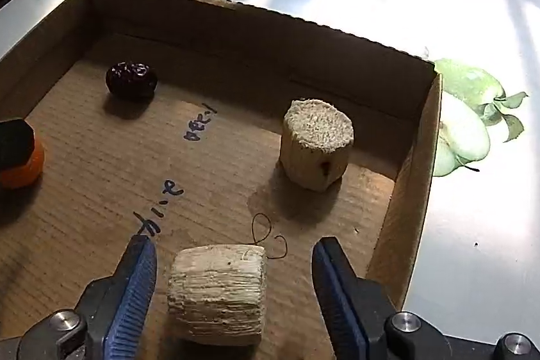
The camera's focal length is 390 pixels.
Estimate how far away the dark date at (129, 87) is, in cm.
20.0
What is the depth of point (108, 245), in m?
0.155
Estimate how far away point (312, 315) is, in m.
0.134
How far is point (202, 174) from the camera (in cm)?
17.1
